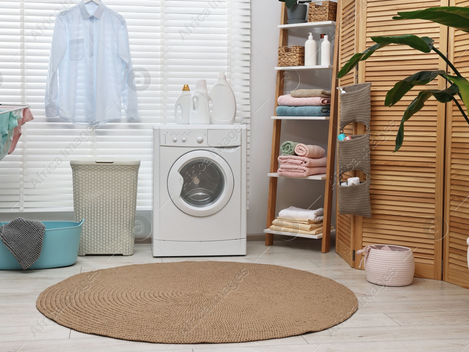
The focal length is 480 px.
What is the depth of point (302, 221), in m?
3.229
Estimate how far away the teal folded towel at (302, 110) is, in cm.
320.9
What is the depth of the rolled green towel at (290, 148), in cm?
326.8
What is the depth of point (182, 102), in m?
3.133
